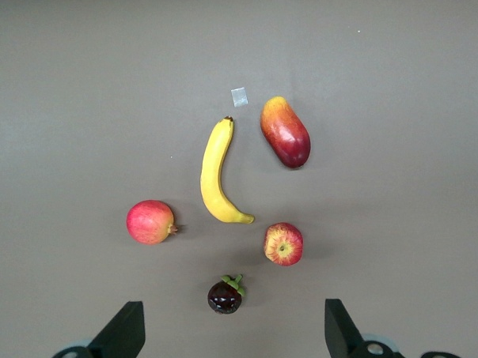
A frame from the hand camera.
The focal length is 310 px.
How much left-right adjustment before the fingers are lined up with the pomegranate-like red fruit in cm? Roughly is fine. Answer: left: 16 centimetres
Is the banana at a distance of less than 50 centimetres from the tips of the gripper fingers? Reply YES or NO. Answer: YES
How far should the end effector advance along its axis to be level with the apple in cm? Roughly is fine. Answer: 34 centimetres
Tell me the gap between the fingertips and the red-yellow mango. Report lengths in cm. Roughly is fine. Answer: 36 centimetres
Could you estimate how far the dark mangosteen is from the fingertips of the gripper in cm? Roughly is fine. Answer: 40 centimetres
